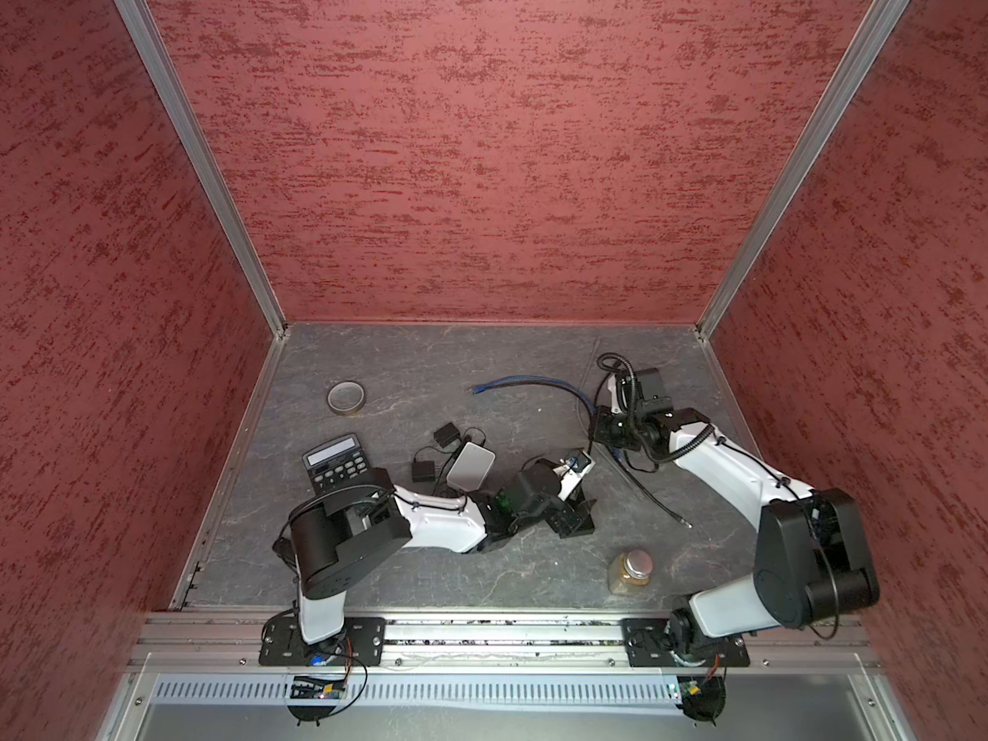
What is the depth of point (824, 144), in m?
0.87
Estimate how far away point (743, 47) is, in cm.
76.9
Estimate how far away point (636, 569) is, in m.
0.73
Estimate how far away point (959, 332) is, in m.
0.62
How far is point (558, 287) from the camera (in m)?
1.18
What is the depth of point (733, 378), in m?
1.17
